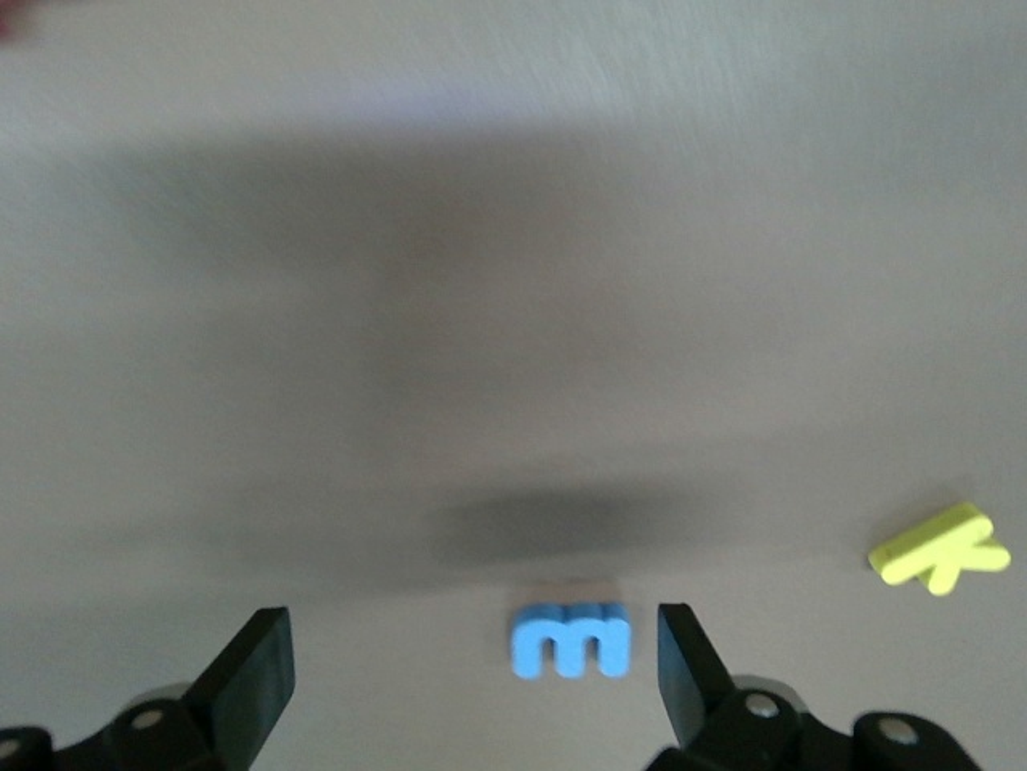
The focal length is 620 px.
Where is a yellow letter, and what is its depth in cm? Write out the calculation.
Position in the image: (942, 548)
Endpoints: (886, 583), (994, 530)
Apparent size = √((994 − 886)² + (583 − 530)²) = 120 px
Real size ≈ 3.3 cm
Depth = focal length × real size ÷ apparent size = 620 × 3.3 ÷ 120 = 17.1 cm
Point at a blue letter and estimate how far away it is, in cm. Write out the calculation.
Position in the image: (570, 641)
Endpoints: (511, 640), (631, 640)
Apparent size = 631 − 511 = 120 px
Real size ≈ 3.7 cm
Depth = focal length × real size ÷ apparent size = 620 × 3.7 ÷ 120 = 19.1 cm
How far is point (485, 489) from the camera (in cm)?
17.7
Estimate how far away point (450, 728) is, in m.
0.214
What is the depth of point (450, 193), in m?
0.147
